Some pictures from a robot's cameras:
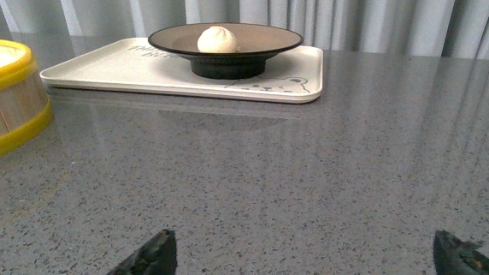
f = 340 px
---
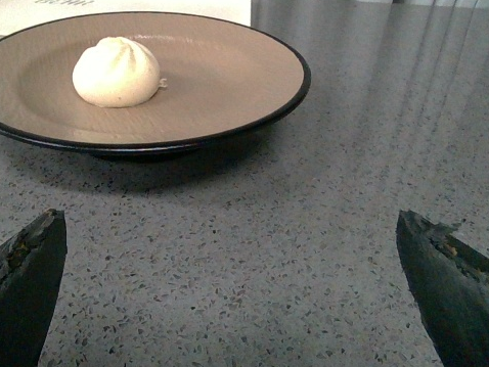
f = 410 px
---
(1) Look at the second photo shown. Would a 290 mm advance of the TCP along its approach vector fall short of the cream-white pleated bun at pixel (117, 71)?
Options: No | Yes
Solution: No
